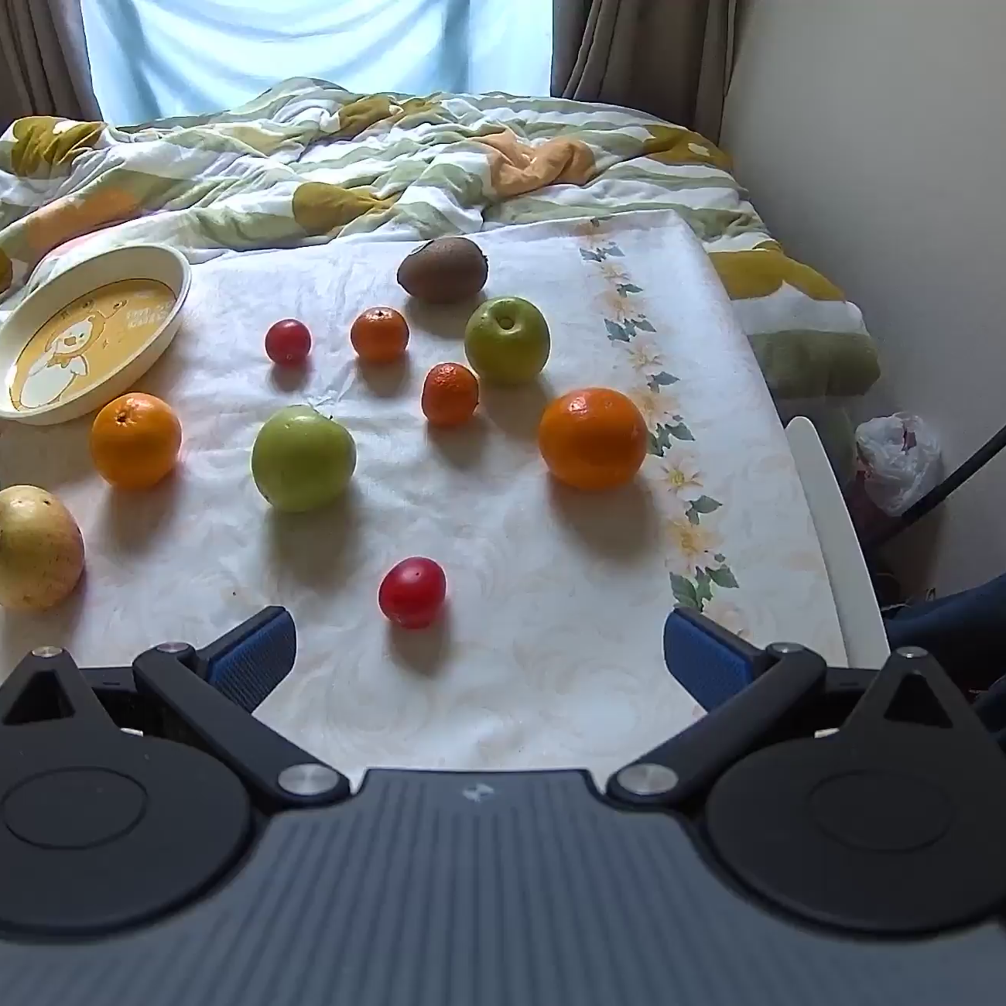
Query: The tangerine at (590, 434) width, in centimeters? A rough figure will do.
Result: That'd be about 6 cm.
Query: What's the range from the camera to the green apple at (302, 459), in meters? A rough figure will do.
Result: Somewhere near 0.27 m.
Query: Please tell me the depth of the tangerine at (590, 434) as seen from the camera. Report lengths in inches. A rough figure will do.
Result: The depth is 11 in.
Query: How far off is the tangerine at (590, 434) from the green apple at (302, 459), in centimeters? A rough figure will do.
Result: Best guess: 14 cm.
